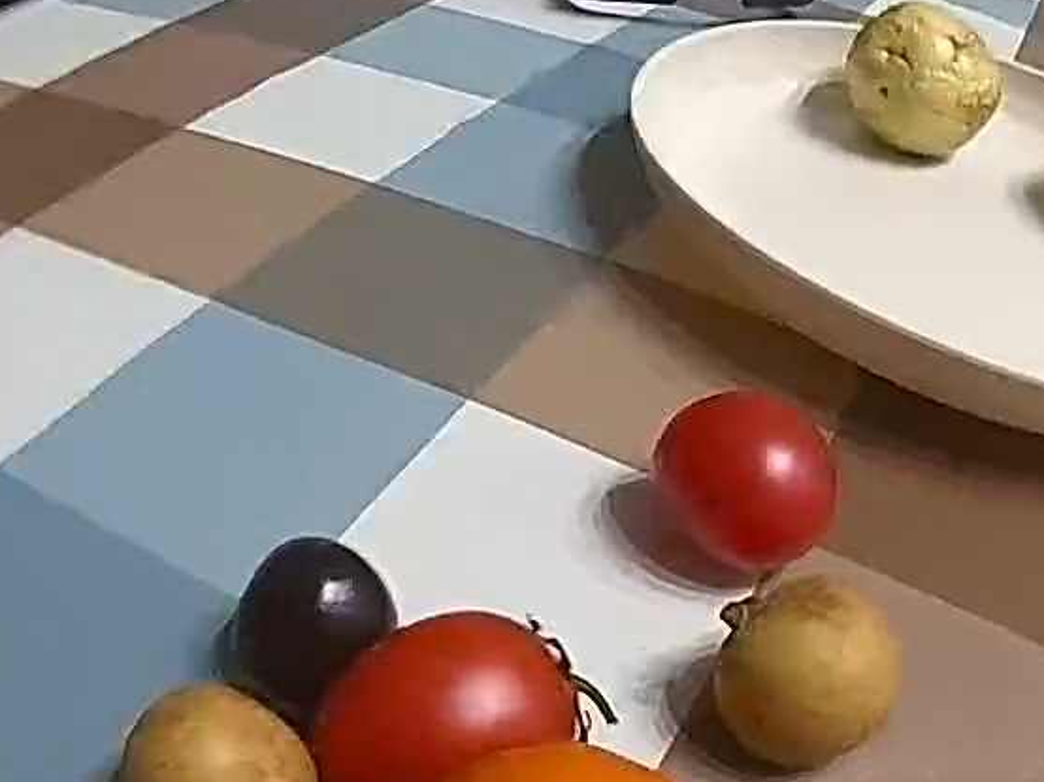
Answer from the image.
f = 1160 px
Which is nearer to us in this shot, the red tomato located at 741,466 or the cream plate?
the red tomato
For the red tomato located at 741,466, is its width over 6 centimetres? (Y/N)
N
